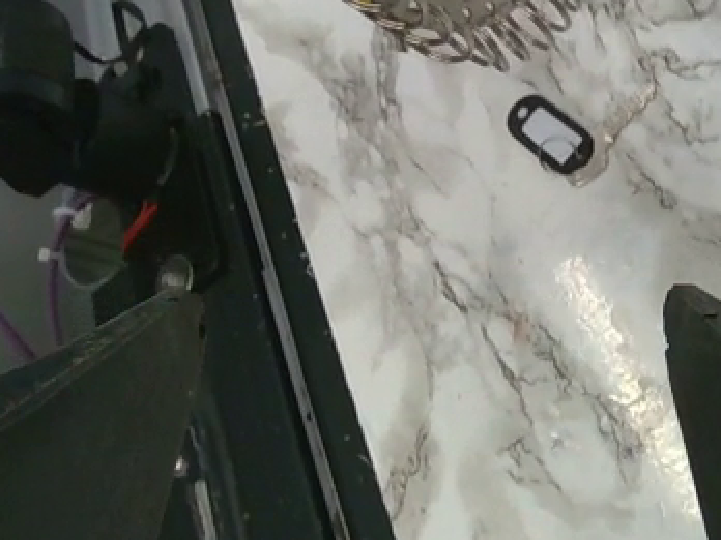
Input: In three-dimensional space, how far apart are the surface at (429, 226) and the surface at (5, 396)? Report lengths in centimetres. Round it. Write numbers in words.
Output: Twenty-nine centimetres
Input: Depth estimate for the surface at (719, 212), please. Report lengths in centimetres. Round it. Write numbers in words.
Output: Twenty-nine centimetres
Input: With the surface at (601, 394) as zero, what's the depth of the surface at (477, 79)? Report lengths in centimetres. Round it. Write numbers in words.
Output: Seven centimetres
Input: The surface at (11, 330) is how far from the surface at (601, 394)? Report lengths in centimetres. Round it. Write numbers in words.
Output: Forty-three centimetres
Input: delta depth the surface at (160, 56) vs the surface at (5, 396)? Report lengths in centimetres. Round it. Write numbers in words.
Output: Forty-four centimetres
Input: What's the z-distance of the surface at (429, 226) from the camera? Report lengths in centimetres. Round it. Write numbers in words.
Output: Thirty-eight centimetres
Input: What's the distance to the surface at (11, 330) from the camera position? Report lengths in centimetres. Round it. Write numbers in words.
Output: Fifty-nine centimetres
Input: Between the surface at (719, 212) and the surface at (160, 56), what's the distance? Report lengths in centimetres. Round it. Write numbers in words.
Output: Thirty-eight centimetres
